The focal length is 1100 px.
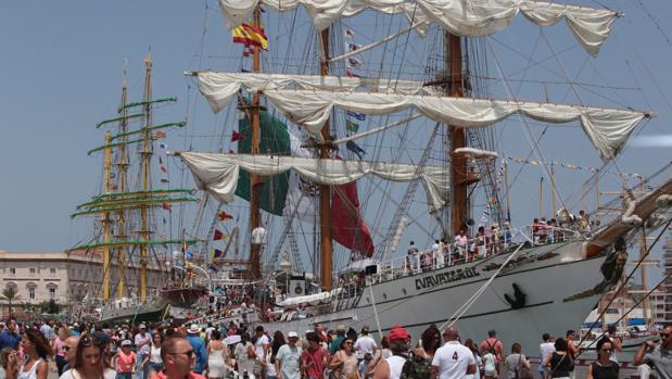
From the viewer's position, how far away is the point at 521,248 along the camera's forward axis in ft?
90.5

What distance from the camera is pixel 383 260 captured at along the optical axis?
124 ft

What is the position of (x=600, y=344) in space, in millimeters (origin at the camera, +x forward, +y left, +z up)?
(10664, -2570, -1506)

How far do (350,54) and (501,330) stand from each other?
2283 centimetres

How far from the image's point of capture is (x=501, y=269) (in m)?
27.9

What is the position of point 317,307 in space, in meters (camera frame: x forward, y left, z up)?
(39.19, 0.66, -4.22)

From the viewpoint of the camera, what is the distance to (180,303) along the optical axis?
197 feet

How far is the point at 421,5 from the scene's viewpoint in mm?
37656

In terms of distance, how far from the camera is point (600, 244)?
25281 mm

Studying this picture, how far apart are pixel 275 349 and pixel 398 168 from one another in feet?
110

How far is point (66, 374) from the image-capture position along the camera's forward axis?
745 cm

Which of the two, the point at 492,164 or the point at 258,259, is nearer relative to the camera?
the point at 492,164

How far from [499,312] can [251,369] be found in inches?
344

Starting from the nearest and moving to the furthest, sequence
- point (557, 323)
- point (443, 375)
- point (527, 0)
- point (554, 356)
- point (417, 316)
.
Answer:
1. point (443, 375)
2. point (554, 356)
3. point (557, 323)
4. point (417, 316)
5. point (527, 0)

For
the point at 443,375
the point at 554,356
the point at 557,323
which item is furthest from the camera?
the point at 557,323

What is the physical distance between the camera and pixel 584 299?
25844mm

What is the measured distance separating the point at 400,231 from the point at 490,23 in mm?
9237

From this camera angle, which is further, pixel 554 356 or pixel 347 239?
pixel 347 239

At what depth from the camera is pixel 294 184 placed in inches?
2085

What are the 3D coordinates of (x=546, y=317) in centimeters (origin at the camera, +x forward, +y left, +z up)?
(2694, -516, -314)

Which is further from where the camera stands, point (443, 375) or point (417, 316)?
point (417, 316)

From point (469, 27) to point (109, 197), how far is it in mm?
44175

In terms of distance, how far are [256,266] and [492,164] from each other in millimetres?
19458
